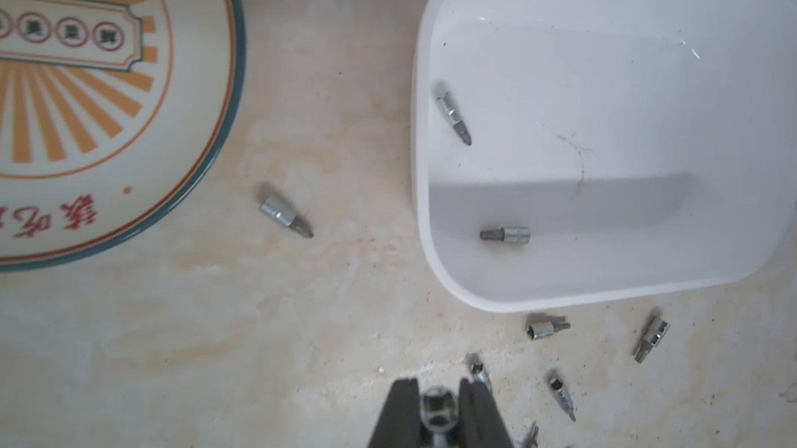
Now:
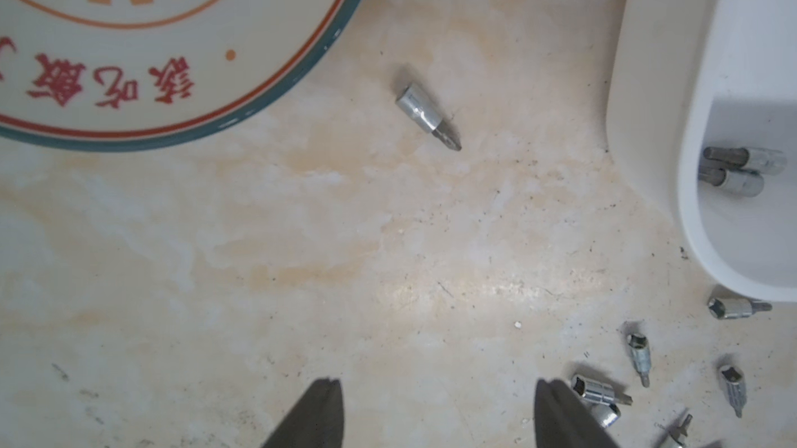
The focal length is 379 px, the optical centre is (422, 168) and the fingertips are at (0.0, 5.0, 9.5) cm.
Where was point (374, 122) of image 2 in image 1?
[245, 224]
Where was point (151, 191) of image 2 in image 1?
[57, 299]
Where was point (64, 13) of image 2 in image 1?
out of view
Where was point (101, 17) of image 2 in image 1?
[23, 172]
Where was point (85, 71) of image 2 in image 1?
[7, 212]
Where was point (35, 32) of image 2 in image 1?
out of view
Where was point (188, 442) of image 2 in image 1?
out of view
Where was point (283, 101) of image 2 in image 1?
[170, 217]
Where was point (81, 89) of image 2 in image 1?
[2, 225]
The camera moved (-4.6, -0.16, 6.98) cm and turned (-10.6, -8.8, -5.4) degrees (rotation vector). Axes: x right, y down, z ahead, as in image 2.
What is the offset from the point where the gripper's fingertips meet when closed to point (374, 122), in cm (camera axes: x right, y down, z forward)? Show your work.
Same point in image 1: (245, 224)
Lens distortion: small
Corrected for the turn = (245, 224) rotated by (10.6, 8.8, 5.4) degrees = (312, 139)
Shift in x = 312 - 374 = -62 px
Pixels from centre = 312 - 422 = -110 px
Depth = (focal length · move right - pixels from centre · move ahead) / shift = (379 · (-4.6) - (-110) · 6.98) / (-62) = (-1743.4 - (-767.8)) / (-62) = -975.6 / (-62) = 15.7 cm
Right of the camera = (x - centre x) · depth / focal length = (374 - 422) · 15.7 / 379 = -2.0 cm
Down from the camera = (y - centre y) · depth / focal length = (122 - 168) · 15.7 / 379 = -1.9 cm
Offset = (right, down, depth) - fingertips = (-2.0, -1.9, 15.7) - (0.0, 5.0, 9.5) = (-2.0, -6.9, 6.2) cm
Would closing now pinch that exact spot? no
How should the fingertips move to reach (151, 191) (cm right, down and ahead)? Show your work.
Same point in image 1: (57, 299)
Lens distortion: small
Corrected for the turn = (57, 299) rotated by (10.6, 8.8, 5.4) degrees = (159, 187)
Shift in x = 159 - 151 = 8 px, too small to triangulate
Estimated depth ≈ 15.5 cm
Right of the camera = (x - centre x) · depth / focal length = (151 - 422) · 15.5 / 379 = -11.1 cm
Down from the camera = (y - centre y) · depth / focal length = (191 - 168) · 15.5 / 379 = 0.9 cm
Offset = (right, down, depth) - fingertips = (-11.1, 0.9, 15.5) - (0.0, 5.0, 9.5) = (-11.1, -4.1, 6.0) cm
Would closing now pinch that exact spot? no
